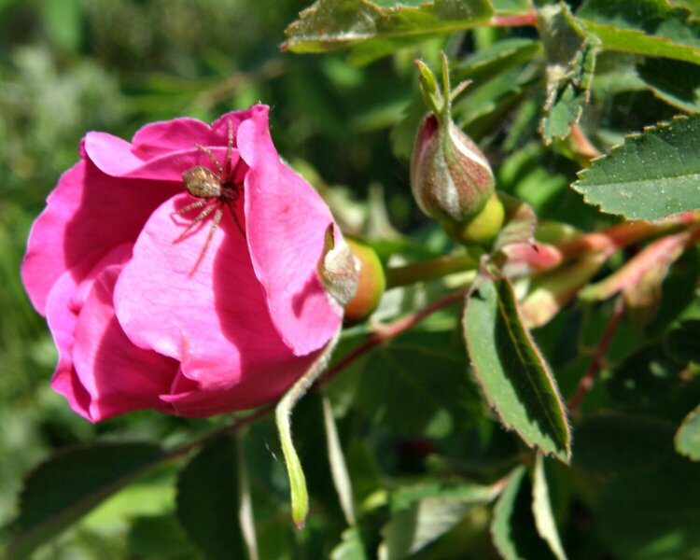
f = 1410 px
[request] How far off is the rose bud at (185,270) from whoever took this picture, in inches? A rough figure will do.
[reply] About 6 in
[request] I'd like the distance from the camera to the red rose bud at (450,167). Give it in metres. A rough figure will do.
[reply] About 0.15 m
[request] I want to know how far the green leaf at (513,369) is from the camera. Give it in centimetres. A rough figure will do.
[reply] About 16 cm
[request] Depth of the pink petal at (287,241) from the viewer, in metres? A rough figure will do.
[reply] About 0.15 m
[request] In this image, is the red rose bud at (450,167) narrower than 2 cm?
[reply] Yes
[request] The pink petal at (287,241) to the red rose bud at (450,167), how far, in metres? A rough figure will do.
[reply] About 0.02 m
